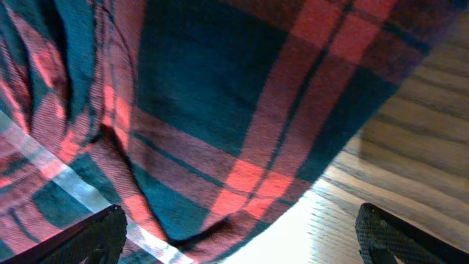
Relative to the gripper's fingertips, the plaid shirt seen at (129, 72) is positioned 6 cm to the left, 4 cm up and 6 cm forward.
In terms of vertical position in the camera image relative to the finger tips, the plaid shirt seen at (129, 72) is further up.
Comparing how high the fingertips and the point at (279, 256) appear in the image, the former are higher.
